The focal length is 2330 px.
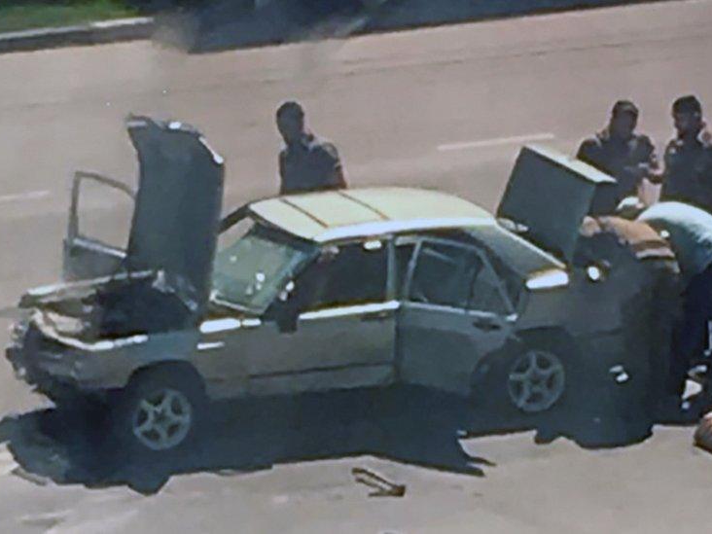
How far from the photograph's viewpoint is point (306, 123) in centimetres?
1950

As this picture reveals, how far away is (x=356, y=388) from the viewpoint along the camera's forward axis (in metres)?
13.2

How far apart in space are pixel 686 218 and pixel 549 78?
22.9ft

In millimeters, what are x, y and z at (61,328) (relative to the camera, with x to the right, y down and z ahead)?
(-1617, 337, 12829)

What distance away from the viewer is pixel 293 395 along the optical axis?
13.1 meters

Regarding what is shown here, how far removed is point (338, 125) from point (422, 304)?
6.39 meters

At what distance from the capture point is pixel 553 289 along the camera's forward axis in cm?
1313

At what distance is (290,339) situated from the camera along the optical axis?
12.9 meters

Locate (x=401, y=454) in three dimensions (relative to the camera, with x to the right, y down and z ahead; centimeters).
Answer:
(25, 103, 1284)

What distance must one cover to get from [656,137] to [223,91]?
12.5 feet

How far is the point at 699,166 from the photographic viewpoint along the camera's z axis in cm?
1419

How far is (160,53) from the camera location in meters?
21.2

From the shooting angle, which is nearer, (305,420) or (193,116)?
(305,420)

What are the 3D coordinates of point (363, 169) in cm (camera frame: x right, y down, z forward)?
(6, -76, 1828)

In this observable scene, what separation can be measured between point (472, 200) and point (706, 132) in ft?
10.2

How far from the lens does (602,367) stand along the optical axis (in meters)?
13.4

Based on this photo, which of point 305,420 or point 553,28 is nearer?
point 305,420

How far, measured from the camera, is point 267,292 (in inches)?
512

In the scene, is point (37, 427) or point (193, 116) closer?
point (37, 427)

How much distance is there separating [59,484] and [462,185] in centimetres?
613

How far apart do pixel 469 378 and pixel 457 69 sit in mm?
8011
